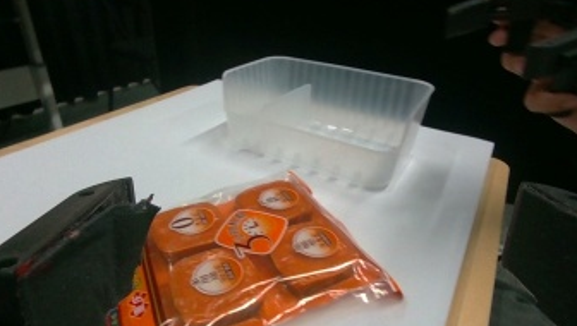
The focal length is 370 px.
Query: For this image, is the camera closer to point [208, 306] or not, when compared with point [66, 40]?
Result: yes
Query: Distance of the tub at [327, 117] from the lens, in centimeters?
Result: about 53.7 cm
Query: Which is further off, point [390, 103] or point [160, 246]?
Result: point [390, 103]
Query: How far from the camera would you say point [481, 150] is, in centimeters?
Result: about 51.2 cm
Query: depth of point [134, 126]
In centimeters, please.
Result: about 53.5 cm
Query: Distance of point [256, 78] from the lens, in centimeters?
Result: about 51.5 cm
